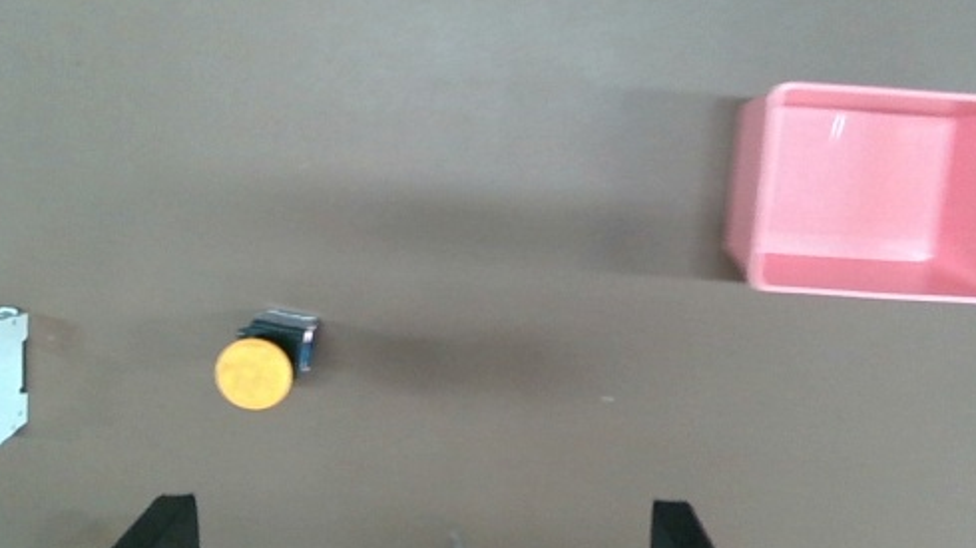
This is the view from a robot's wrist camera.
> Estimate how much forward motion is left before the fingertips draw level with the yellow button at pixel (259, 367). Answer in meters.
0.238 m
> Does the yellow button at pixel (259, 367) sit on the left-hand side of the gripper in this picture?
Yes
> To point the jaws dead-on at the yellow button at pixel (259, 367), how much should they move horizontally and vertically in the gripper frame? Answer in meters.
Left by 0.104 m, down by 0.034 m
